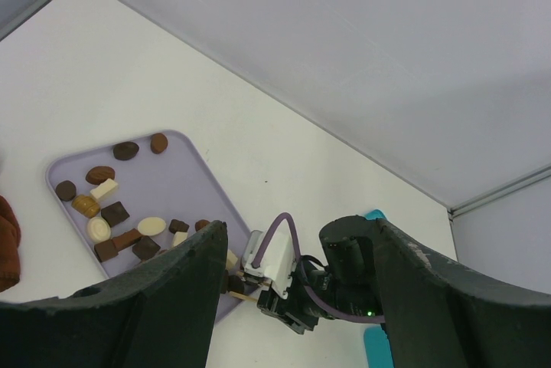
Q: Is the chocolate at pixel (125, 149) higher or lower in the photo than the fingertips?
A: higher
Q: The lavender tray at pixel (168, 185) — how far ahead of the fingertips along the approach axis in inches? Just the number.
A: 9.9
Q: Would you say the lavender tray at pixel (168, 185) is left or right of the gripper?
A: left
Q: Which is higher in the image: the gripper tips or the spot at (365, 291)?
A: the gripper tips
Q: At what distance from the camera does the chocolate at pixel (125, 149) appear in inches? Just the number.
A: 19.3
